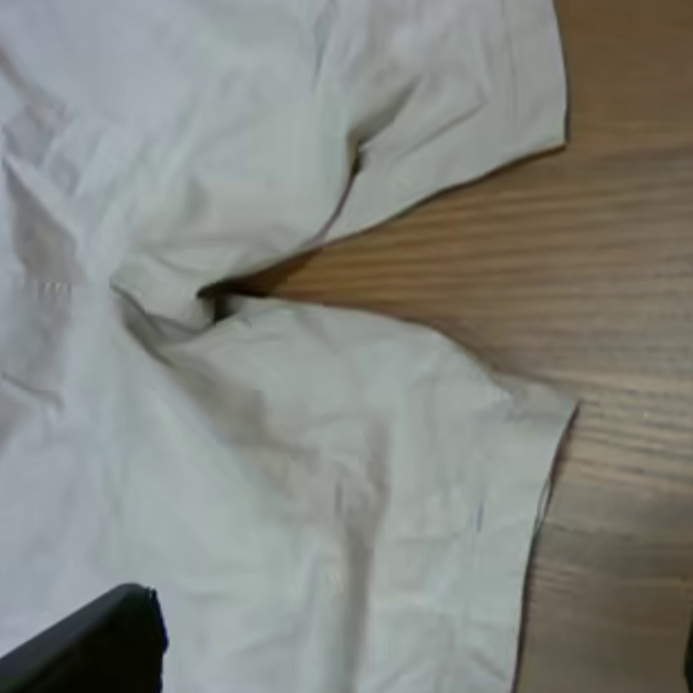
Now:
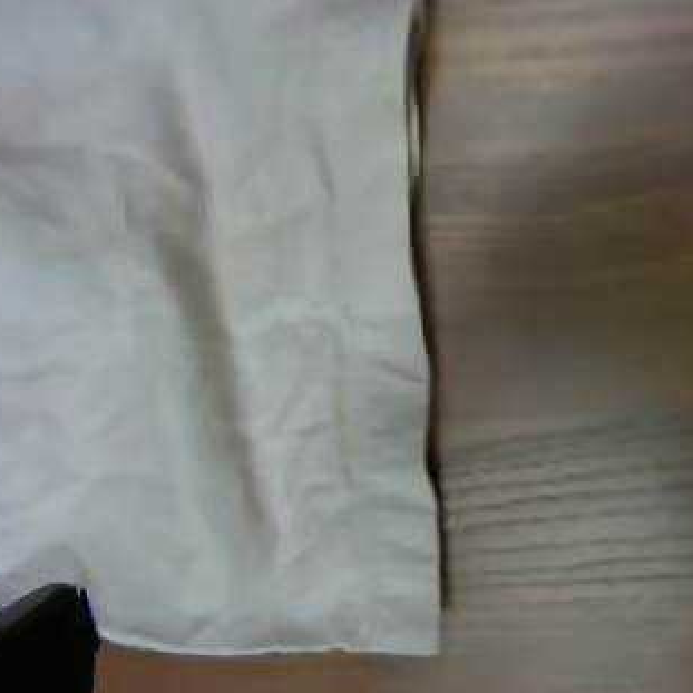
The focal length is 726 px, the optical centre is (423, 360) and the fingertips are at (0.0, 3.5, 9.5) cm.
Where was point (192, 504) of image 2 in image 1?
out of view
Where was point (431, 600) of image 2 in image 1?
out of view
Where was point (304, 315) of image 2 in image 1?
[431, 607]
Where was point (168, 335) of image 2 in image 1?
[330, 596]
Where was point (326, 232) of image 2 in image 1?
[466, 553]
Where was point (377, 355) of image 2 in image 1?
[478, 651]
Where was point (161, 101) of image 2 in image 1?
[377, 438]
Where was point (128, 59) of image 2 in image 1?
[366, 407]
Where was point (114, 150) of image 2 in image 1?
[339, 459]
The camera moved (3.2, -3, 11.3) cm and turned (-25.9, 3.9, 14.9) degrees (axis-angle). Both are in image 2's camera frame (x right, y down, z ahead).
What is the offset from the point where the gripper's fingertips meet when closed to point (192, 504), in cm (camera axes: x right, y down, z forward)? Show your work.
In image 1: out of view, so can't triangulate
Depth by eye ≈ 30.7 cm
Right of the camera = (x - centre x) * depth / focal length = (192 - 423) * 30.7 / 726 = -9.8 cm
Down from the camera = (y - centre y) * depth / focal length = (504 - 360) * 30.7 / 726 = 6.1 cm
From the fingertips = (right, down, depth) - fingertips = (-9.8, 6.1, 30.7) - (0.0, 3.5, 9.5) = (-9.8, 2.6, 21.2) cm
Between the fingers? no
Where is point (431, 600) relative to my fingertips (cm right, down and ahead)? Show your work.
In image 1: out of view, so can't triangulate
Depth by eye ≈ 29.5 cm
Right of the camera = (x - centre x) * depth / focal length = (431 - 423) * 29.5 / 726 = 0.3 cm
Down from the camera = (y - centre y) * depth / focal length = (600 - 360) * 29.5 / 726 = 9.8 cm
From the fingertips = (right, down, depth) - fingertips = (0.3, 9.8, 29.5) - (0.0, 3.5, 9.5) = (0.3, 6.3, 20.0) cm
Between the fingers? no
